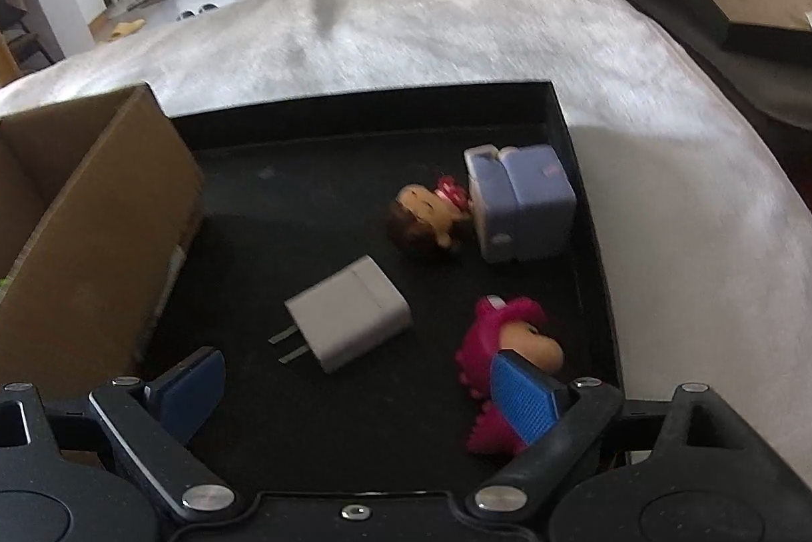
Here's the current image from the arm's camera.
If a printer prints this photo starting from its bottom edge, which of the lavender block at column 522, row 203 or the white plug adapter at column 349, row 313 gets printed first?
Answer: the white plug adapter
To put a marker next to the lavender block at column 522, row 203 on the side farthest from the white plug adapter at column 349, row 313, should it go on the right or left of the lavender block at column 522, row 203 in the photo?
Answer: right
Trimming the image from the bottom edge upward, which of the white plug adapter at column 349, row 313 or the lavender block at column 522, row 203 stays visible longer?
Answer: the lavender block
If the robot pushed the white plug adapter at column 349, row 313 sideways toward the lavender block at column 522, row 203, would it push to the left or right, as seen by the camera?
Answer: right
